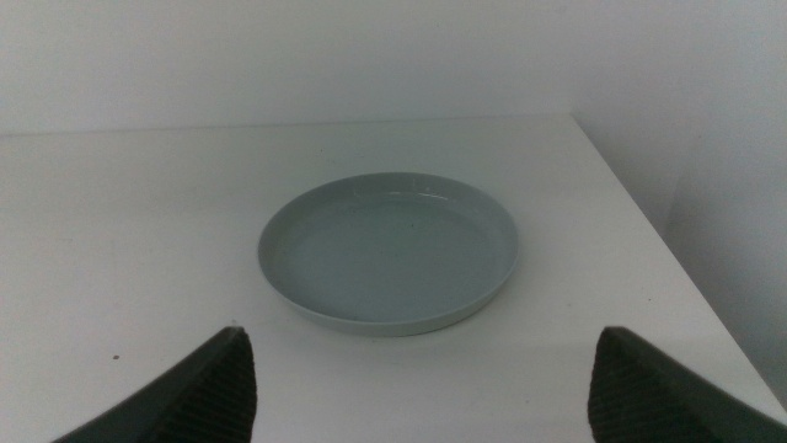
> How far do I need to slide sideways to line up with the grey bowl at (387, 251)? No need to be exact.
12 mm to the left
> Determine the axial distance between the fingertips and the grey bowl. No need to be exact.
273 mm
